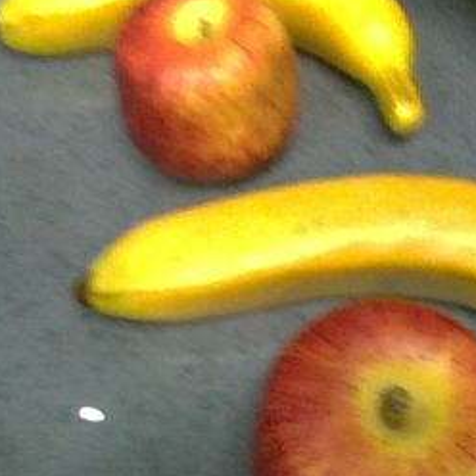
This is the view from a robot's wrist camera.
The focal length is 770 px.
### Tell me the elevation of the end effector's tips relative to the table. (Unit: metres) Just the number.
0.144

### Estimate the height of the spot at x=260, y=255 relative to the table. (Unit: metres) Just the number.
0.032

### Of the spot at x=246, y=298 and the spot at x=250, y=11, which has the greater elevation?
spot at x=250, y=11

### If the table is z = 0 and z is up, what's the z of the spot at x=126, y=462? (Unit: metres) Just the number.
0.000

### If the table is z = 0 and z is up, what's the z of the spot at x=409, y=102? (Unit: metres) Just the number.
0.023

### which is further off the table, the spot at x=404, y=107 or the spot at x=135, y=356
spot at x=404, y=107

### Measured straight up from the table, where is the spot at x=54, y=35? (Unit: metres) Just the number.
0.019

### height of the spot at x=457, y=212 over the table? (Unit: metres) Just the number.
0.035

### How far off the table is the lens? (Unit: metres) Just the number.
0.238

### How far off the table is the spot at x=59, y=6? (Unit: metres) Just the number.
0.030

